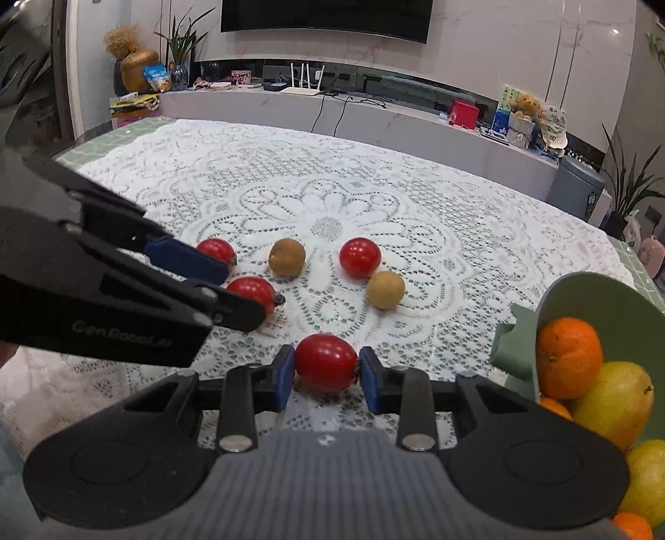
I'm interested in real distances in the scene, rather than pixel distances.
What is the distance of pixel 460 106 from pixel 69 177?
1.638 metres

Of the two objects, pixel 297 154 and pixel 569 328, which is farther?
pixel 297 154

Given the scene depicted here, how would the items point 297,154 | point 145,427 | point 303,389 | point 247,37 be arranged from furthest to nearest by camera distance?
point 247,37, point 297,154, point 303,389, point 145,427

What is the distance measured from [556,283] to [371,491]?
13.4cm

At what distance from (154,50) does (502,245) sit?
8.303 ft

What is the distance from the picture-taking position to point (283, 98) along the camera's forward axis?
1.427 metres

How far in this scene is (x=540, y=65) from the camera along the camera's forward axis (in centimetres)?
104.6

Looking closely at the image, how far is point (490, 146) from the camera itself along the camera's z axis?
4.056 ft

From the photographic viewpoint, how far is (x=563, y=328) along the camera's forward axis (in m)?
0.120

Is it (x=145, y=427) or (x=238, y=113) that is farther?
(x=238, y=113)

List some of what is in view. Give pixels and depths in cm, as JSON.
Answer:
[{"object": "dark television", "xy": [326, 18], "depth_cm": 121.0}]

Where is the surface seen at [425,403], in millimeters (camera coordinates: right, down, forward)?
(26, 33, 74)

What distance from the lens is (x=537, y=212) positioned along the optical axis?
391mm

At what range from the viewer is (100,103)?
70.44 inches

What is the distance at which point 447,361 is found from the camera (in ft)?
0.605

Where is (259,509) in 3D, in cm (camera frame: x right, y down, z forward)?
(-1.0, 3.5, 3.7)

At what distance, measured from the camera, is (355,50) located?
135.9cm

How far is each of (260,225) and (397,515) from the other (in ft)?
0.866
